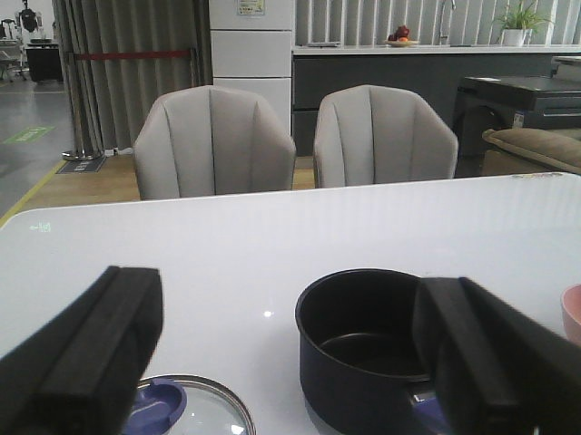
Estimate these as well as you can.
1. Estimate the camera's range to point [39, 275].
25.8 in
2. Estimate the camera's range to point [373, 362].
19.2 in
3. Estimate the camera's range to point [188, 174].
53.9 in
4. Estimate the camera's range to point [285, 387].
17.9 in
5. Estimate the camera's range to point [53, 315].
22.2 in
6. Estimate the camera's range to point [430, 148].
56.2 in
